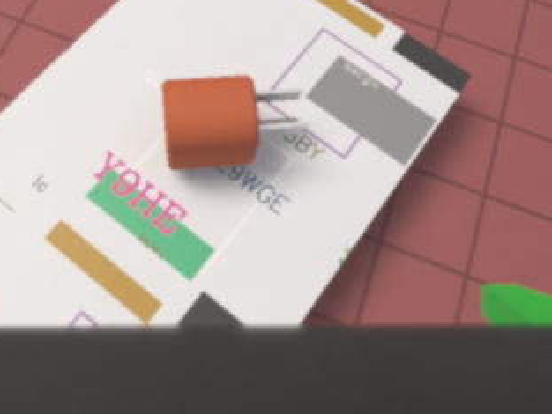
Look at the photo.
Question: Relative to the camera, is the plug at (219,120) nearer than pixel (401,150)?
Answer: yes

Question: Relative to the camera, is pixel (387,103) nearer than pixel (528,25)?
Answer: yes

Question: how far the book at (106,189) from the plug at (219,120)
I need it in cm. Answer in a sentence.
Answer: The 3D distance between the book at (106,189) and the plug at (219,120) comes to 5.2 cm.

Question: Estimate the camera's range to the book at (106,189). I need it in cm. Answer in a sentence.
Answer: Relative to the camera, the book at (106,189) sits at a depth of 20.5 cm.

